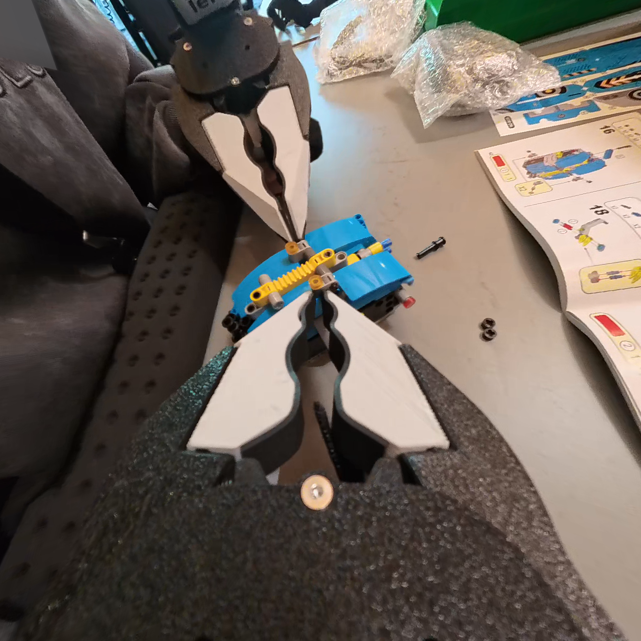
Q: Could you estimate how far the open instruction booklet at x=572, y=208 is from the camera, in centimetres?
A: 19.4 centimetres from the camera.
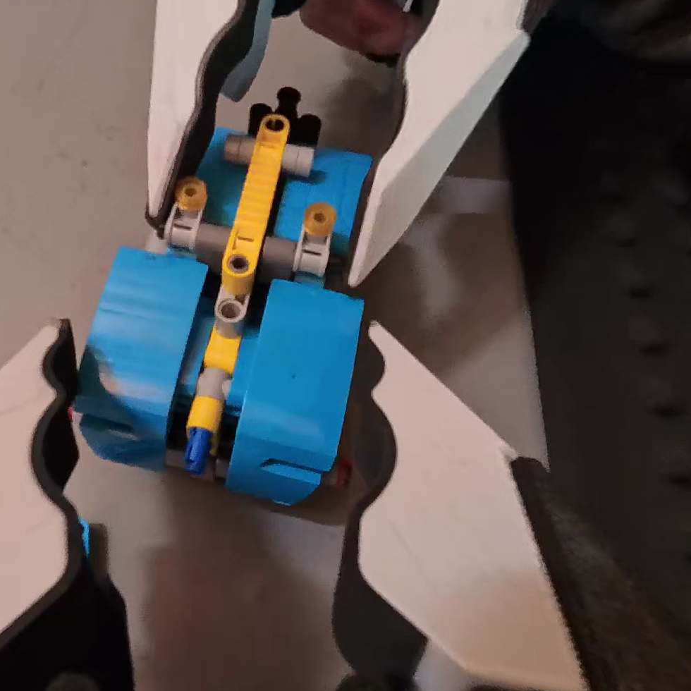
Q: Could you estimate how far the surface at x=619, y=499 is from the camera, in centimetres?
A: 17.8 centimetres from the camera.
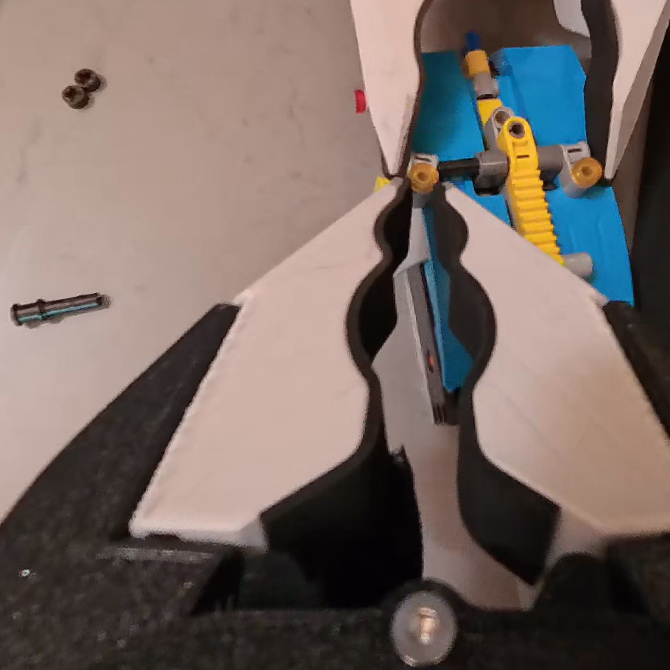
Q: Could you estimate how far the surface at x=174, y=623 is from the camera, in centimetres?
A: 6.4 centimetres from the camera.
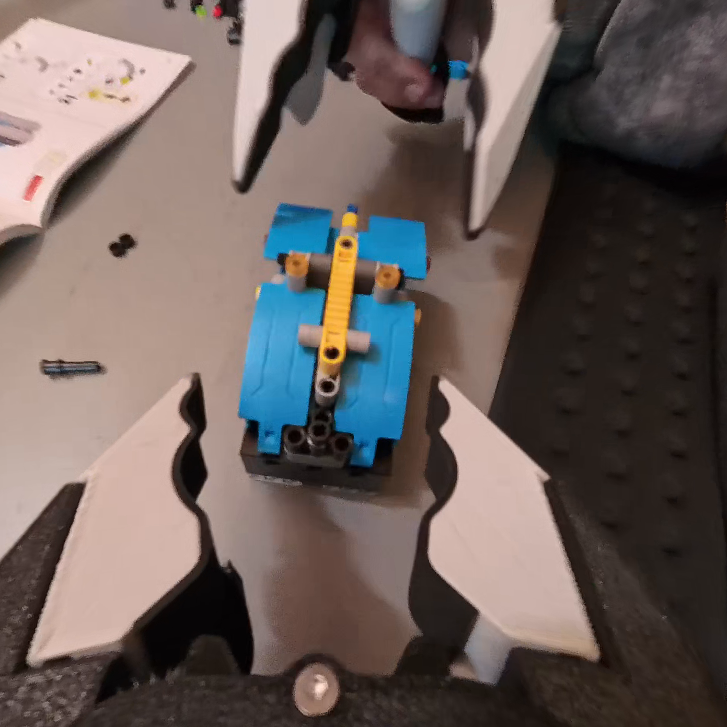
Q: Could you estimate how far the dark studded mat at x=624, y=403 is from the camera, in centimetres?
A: 19.8 centimetres from the camera.
